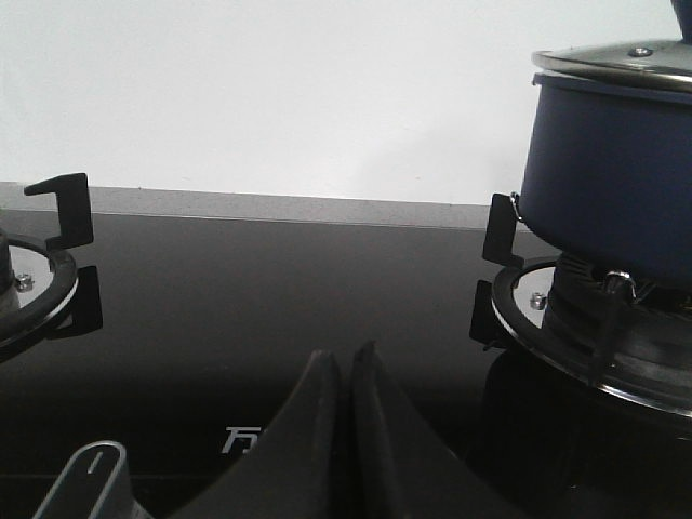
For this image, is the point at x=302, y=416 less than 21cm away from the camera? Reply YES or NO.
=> YES.
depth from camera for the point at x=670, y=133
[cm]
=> 22.5cm.
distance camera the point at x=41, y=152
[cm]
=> 53.5cm.
